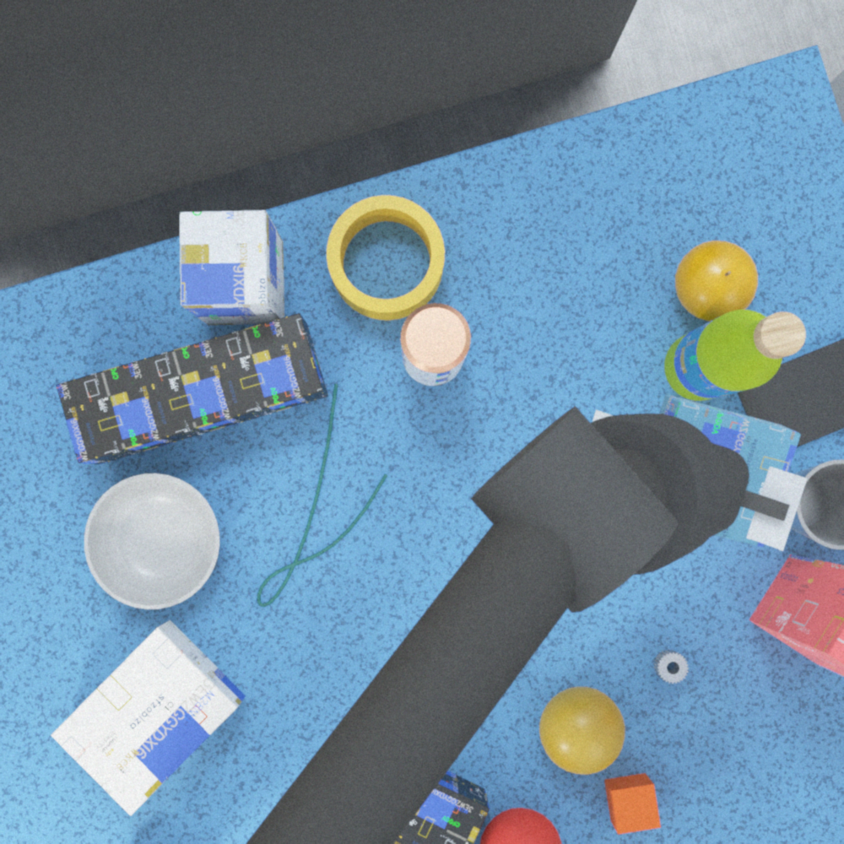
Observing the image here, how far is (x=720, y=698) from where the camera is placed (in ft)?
3.248

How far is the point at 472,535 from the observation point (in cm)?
99.5

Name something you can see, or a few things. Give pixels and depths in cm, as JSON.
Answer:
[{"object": "box", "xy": [148, 716], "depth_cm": 93.6}]

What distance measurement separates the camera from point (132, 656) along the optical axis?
3.078ft

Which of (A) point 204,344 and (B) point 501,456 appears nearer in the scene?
(A) point 204,344

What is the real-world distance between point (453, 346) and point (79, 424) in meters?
0.311

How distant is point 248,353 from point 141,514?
178 mm

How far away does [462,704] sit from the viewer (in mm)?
409

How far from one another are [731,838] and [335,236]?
2.005 ft

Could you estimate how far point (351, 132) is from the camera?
1.700 metres

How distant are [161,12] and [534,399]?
0.541 meters

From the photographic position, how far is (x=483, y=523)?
3.267ft

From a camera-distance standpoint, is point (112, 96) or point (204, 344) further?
point (112, 96)

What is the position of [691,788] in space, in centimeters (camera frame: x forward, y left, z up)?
(98.6, -23.1, -31.4)

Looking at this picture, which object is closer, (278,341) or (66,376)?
(278,341)

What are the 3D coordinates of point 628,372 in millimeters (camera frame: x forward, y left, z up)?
(1003, -179, 43)

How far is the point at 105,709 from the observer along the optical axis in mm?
936

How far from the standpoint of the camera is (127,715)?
0.936 meters
